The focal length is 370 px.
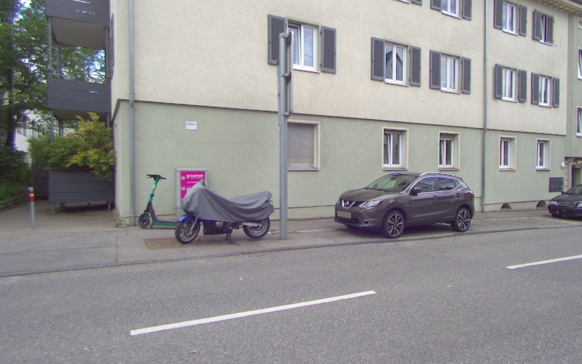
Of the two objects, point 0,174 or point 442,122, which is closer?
point 442,122

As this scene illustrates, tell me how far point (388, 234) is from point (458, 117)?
815 centimetres

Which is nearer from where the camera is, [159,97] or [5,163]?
[159,97]

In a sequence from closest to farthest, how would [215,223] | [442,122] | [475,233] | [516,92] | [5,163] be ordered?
1. [215,223]
2. [475,233]
3. [442,122]
4. [5,163]
5. [516,92]

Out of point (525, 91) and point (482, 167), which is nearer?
point (482, 167)

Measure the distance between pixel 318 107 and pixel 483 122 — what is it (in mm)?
8214

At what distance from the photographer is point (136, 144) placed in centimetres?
926

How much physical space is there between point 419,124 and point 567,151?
34.0 ft

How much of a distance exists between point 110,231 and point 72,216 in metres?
3.91

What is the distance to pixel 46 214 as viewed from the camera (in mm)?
11914

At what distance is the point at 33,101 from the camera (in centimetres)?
1742

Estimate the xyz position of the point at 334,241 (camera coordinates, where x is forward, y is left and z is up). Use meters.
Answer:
(8.34, -1.00, -1.30)

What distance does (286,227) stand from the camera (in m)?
9.83

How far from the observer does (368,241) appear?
28.0 ft

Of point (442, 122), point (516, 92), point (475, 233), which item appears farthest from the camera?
point (516, 92)

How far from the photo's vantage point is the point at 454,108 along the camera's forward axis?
14.5 meters

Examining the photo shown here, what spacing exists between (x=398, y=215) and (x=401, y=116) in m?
5.34

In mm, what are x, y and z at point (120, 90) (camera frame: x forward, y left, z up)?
(8968, 4129, 2136)

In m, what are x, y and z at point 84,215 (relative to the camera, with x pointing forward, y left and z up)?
(11.67, 6.46, -0.99)

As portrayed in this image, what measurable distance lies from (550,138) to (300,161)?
14.2 metres

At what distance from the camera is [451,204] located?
32.7 feet

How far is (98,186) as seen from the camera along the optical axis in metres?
12.9

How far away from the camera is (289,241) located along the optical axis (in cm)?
808
